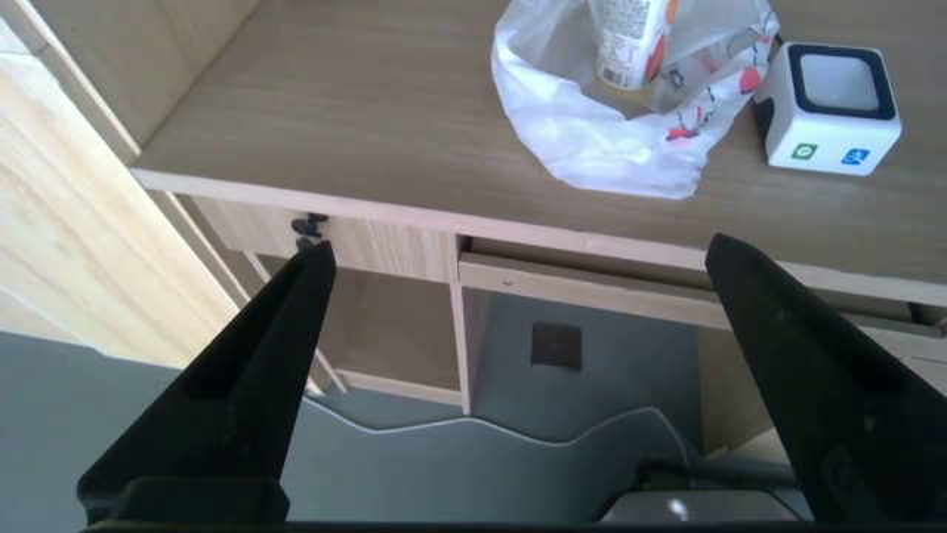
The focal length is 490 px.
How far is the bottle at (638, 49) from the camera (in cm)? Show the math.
Physical size ~ 6.6 cm
Endpoints: (599, 47), (665, 51)
Size in the image = sqrt((665 - 599)**2 + (51 - 47)**2) = 66 px
Distance from the camera = focal length * physical size / size in the image = 490 * 6.6 / 66 = 49.0 cm
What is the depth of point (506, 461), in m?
1.01
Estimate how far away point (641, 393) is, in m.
1.10
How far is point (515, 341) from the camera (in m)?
1.17
